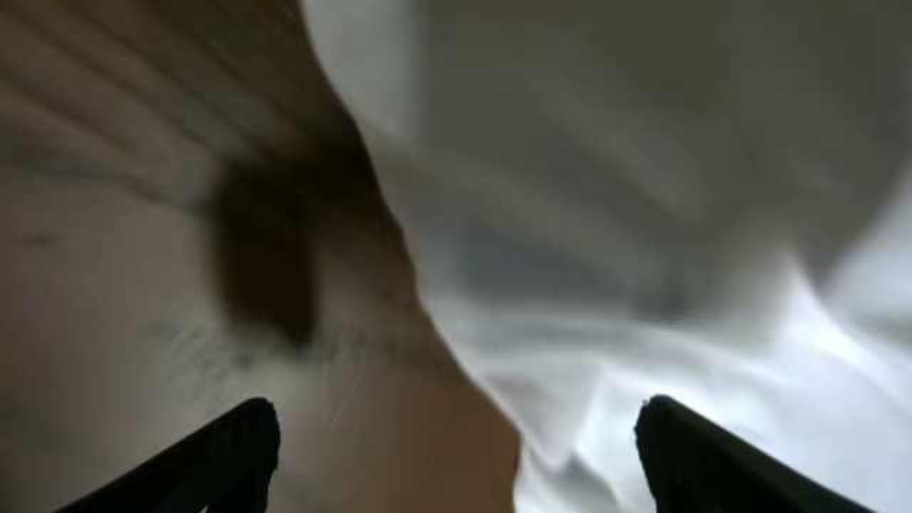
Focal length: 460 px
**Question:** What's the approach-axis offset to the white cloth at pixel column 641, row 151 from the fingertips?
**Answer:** around 1.4 in

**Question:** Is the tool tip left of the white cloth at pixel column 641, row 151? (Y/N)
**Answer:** Y

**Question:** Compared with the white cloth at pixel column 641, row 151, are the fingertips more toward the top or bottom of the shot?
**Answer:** bottom

